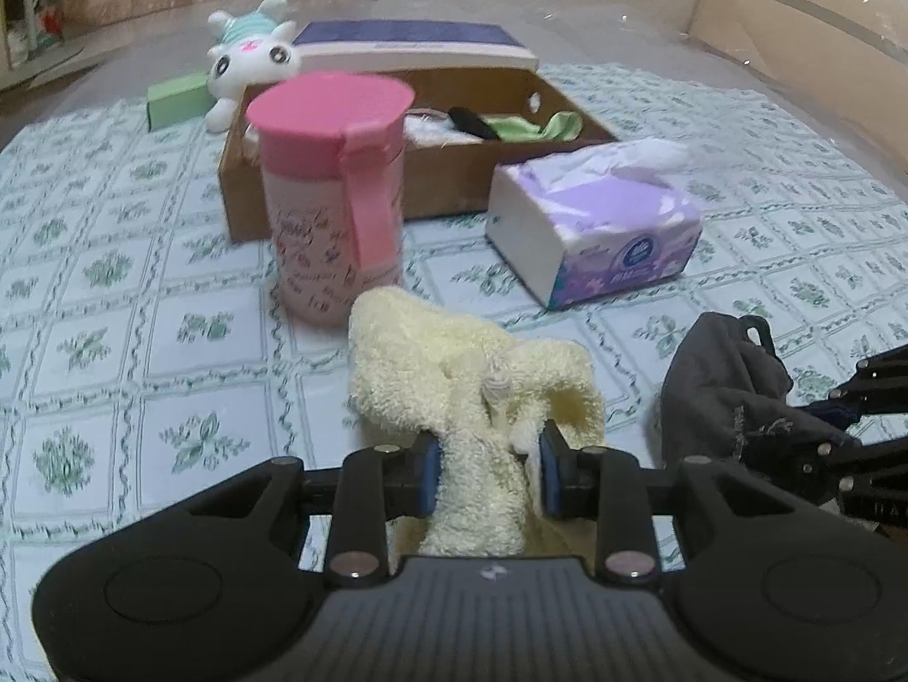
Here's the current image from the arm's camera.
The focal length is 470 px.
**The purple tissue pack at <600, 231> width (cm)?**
10.8 cm or so.

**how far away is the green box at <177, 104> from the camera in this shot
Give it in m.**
It's roughly 0.468 m from the lens.

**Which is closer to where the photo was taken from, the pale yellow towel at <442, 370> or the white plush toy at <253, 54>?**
Pretty sure it's the pale yellow towel.

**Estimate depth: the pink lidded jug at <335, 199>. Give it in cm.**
Close to 22.9 cm.

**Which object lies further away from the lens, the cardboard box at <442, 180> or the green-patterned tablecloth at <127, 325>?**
The cardboard box, by depth.

